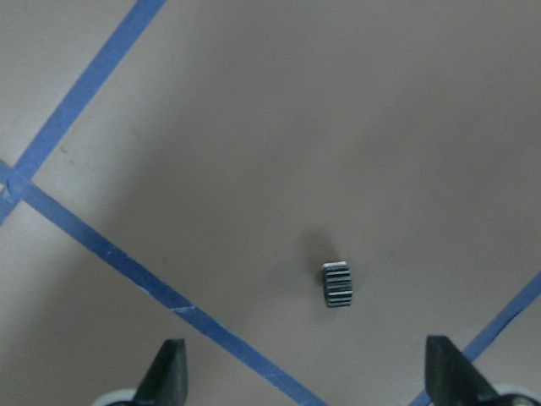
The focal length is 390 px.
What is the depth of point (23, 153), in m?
0.190
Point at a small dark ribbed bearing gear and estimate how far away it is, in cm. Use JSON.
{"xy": [336, 277], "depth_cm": 20.3}
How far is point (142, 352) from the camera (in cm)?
21.0
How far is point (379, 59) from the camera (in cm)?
18.9
